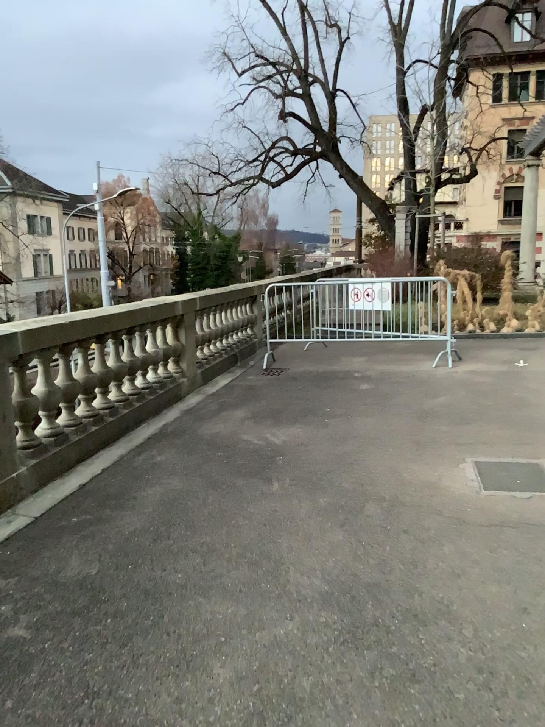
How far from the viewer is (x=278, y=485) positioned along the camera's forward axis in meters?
3.89

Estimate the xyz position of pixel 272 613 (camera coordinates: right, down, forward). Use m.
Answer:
(0.00, 1.06, 2.48)

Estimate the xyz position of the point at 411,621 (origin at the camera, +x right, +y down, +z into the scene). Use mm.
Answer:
(554, 1051, 2379)

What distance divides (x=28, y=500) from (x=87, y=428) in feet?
3.31

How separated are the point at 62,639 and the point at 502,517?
7.46ft

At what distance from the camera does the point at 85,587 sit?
2738 mm

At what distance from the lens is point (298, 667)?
7.07ft

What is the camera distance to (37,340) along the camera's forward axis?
398cm

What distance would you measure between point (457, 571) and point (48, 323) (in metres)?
3.05

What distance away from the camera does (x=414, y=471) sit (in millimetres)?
4004

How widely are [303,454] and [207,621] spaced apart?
2.12 metres

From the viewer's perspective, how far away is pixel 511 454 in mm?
4223

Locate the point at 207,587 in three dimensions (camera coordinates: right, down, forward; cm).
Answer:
(-29, 104, 269)

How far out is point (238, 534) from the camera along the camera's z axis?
3.22 meters

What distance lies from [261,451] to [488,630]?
249 cm

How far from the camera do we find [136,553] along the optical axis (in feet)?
9.97

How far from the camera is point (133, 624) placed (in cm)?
245

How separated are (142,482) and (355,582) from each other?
1.82m
